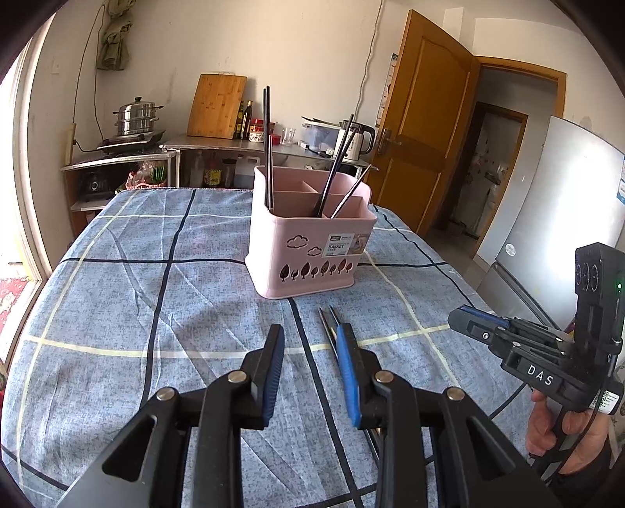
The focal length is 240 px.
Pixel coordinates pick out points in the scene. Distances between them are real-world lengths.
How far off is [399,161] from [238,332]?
5.113 ft

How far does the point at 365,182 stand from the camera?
145.6 centimetres

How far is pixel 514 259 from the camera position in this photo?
0.741 meters

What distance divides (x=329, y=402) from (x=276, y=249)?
165 mm

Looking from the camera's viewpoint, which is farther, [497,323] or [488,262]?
[488,262]

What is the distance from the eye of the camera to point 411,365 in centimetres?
24.4

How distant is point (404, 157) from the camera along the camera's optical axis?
1398mm

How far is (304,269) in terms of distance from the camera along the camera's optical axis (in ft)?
0.962

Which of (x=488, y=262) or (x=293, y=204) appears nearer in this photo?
(x=293, y=204)

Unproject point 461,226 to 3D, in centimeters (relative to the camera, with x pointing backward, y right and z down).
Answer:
(-311.1, 235.2, -65.5)

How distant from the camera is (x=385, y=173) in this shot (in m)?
1.442

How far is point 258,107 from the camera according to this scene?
127.6 centimetres

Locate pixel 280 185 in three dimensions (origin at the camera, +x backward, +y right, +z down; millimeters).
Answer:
(-302, -37, -110)

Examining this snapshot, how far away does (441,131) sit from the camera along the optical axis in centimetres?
132.2

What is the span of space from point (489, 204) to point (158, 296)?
429.4cm

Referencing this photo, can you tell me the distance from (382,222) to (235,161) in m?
1.142

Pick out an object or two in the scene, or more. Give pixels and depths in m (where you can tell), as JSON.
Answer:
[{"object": "kettle", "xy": [359, 141], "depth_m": 1.178}, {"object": "metal counter", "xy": [250, 147], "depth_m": 1.119}, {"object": "blue checked tablecloth", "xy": [156, 297], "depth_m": 0.242}, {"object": "pink utensil basket", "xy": [309, 250], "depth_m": 0.277}, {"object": "wooden door", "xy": [426, 129], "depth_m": 1.293}, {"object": "fridge", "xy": [563, 219]}]

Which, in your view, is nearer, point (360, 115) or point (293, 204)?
point (293, 204)
